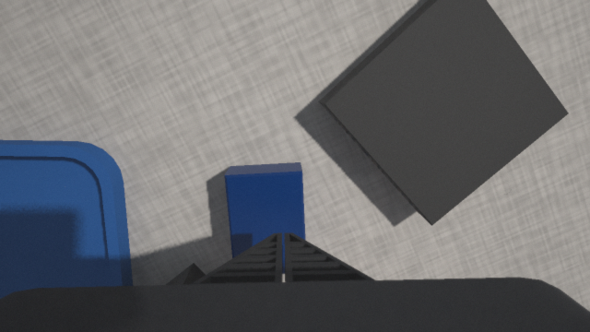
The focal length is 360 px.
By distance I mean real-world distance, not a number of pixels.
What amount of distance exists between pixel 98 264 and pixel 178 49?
0.136 m

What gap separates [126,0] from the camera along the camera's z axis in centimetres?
18.8

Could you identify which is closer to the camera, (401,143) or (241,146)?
(401,143)

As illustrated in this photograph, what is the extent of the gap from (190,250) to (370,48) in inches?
6.21

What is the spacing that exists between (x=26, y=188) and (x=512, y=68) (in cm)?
26.9

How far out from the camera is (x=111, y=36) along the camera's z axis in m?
0.191

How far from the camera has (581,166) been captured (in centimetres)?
21.6

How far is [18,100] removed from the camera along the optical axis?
197 mm

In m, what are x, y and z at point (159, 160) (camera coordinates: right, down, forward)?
(-0.077, -0.003, 0.207)

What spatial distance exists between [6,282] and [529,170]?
0.321 m

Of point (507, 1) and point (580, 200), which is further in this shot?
point (580, 200)

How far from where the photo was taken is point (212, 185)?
0.694 ft

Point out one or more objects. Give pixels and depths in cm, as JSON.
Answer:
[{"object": "box", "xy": [444, 103], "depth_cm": 18.2}, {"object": "block", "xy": [264, 204], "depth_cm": 19.1}]

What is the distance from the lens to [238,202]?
190 millimetres

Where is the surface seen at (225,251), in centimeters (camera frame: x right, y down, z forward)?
(-4.3, 5.2, 22.1)

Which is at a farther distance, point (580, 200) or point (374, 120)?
point (580, 200)

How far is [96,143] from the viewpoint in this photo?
204 millimetres

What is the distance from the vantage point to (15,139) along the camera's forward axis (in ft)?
0.663
